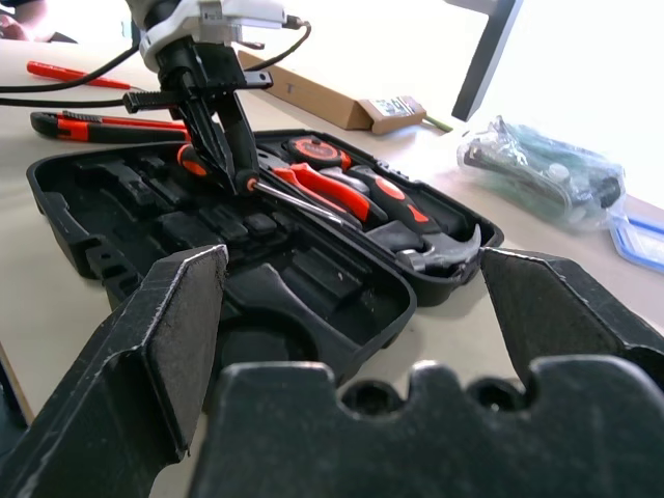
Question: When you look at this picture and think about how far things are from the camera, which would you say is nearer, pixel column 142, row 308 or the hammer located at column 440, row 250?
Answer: Pixel column 142, row 308.

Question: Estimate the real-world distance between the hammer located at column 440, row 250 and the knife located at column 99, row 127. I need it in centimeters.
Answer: About 31.5 centimetres.

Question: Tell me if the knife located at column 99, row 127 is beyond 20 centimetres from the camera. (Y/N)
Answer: Y.

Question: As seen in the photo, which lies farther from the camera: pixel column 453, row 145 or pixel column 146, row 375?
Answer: Pixel column 453, row 145.

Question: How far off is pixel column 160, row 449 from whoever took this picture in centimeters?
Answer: About 6.6 centimetres.

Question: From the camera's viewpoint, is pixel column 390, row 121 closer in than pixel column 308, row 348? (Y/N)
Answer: N.

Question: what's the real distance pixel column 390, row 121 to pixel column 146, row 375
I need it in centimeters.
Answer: About 60.5 centimetres.

